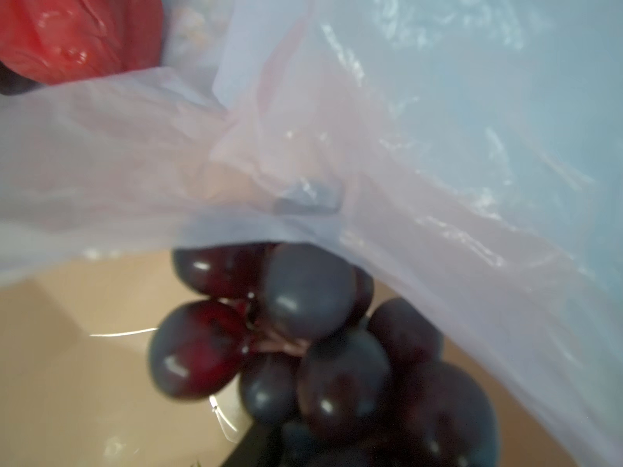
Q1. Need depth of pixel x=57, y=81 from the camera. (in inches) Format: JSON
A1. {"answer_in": 5.7}

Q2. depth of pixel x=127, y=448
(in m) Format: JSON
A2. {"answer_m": 0.144}

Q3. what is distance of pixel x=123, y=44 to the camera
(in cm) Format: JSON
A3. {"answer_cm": 14.3}

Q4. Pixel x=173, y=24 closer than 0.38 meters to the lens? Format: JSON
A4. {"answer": true}

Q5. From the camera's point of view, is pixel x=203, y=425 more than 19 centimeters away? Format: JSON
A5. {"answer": false}

